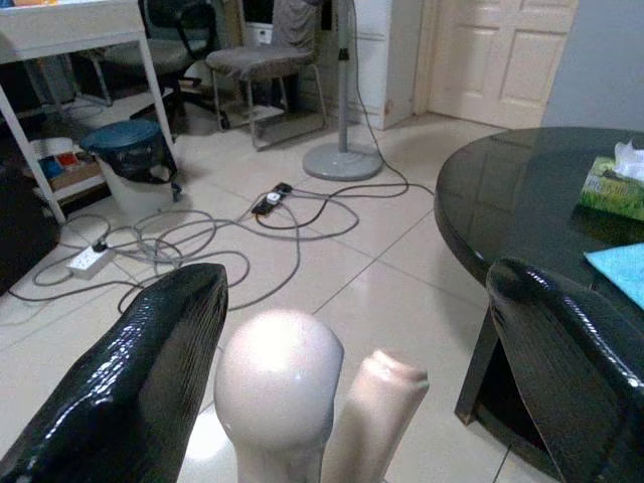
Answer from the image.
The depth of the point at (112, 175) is 1.399 meters.
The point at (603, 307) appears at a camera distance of 0.071 meters.
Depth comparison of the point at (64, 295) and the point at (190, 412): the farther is the point at (64, 295).
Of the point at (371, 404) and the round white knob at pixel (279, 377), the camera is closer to the round white knob at pixel (279, 377).
